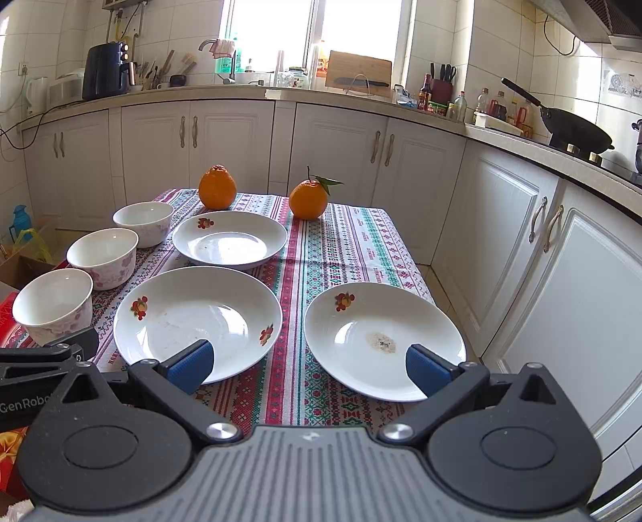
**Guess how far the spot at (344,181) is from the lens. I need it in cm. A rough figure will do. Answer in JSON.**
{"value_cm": 126}

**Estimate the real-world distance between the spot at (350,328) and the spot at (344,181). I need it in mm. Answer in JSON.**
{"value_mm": 1028}

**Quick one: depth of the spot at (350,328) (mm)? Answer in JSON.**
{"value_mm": 350}

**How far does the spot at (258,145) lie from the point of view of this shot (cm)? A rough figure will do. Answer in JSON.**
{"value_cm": 118}

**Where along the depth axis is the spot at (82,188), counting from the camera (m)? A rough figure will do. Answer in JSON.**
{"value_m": 1.24}

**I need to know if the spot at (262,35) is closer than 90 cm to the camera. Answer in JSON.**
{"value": false}

